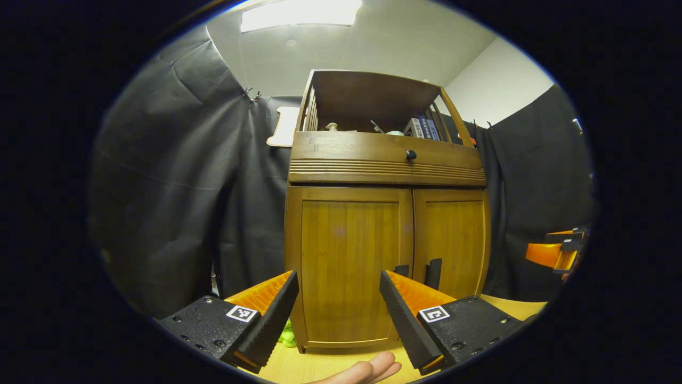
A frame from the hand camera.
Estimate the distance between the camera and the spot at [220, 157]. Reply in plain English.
The camera is 55.0 cm from the spot at [220, 157].
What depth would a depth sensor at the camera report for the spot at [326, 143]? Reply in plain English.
Its depth is about 36.9 cm.
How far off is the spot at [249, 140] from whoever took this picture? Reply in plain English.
72.6 cm, roughly.
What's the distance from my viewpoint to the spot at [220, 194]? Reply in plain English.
That's 53.8 cm.
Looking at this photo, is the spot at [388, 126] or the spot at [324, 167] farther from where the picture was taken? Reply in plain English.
I think the spot at [388, 126].
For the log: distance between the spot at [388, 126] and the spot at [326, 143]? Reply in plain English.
Just about 63.6 cm.
